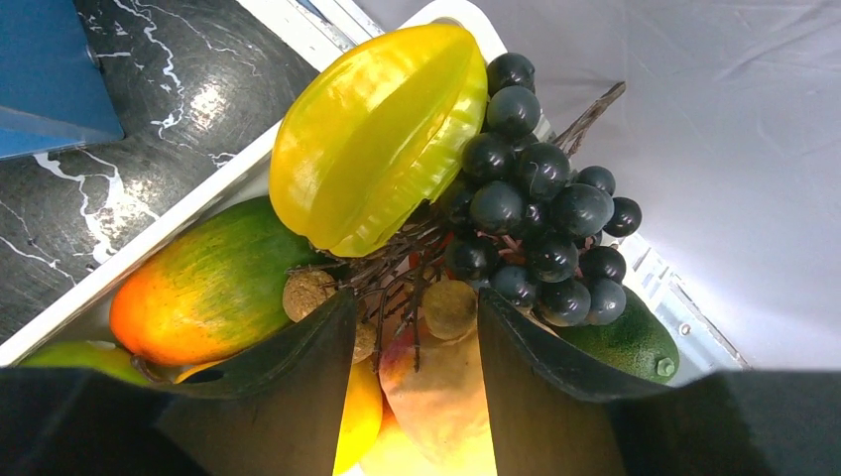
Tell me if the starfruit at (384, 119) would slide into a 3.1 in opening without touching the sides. yep
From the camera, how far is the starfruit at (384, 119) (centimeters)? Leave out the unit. 14.2
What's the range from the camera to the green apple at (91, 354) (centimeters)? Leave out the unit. 17.3
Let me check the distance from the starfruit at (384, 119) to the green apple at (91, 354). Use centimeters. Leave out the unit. 15.2
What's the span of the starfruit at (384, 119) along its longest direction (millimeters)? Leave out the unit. 94
